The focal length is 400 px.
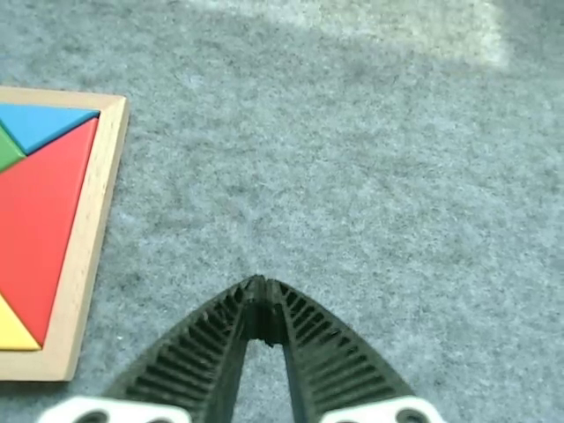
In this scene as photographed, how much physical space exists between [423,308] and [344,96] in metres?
0.115

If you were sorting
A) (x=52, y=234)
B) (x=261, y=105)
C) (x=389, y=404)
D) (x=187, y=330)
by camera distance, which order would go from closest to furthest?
(x=389, y=404) → (x=187, y=330) → (x=52, y=234) → (x=261, y=105)

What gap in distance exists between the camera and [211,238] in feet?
0.565

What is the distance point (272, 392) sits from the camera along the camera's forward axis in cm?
15.2

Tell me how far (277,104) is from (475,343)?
144 millimetres

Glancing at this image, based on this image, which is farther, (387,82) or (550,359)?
(387,82)

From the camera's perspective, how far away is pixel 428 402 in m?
0.158

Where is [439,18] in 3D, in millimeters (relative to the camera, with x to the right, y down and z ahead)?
(90, -118, 245)

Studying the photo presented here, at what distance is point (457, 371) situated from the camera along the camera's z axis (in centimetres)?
16.4

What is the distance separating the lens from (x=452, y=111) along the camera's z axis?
0.712 ft

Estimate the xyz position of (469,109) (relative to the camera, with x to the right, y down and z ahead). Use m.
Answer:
(0.097, -0.056, 0.219)

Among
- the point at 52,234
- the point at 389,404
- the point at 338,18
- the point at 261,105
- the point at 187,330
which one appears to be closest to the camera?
the point at 389,404

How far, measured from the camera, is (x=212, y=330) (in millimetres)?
100

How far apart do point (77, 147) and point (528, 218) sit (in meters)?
0.212

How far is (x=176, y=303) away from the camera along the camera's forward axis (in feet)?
0.525

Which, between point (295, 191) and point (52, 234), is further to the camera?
point (295, 191)

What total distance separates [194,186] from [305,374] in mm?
116

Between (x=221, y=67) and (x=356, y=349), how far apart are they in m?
0.167

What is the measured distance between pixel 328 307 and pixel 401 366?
3.7cm

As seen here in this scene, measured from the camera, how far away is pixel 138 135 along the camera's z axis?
18.8cm

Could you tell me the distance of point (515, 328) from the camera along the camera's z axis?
17.4 cm

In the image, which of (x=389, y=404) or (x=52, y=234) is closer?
(x=389, y=404)

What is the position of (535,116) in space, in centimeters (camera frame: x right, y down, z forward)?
(13.6, -5.3, 22.3)
